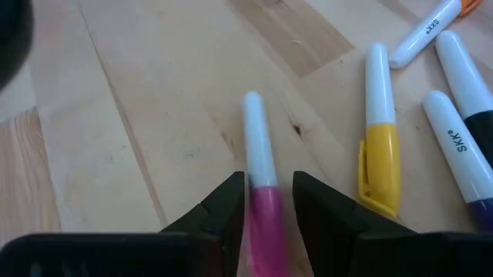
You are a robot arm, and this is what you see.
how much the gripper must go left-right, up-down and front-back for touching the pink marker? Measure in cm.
left 0.3cm, then down 1.0cm, then back 1.4cm

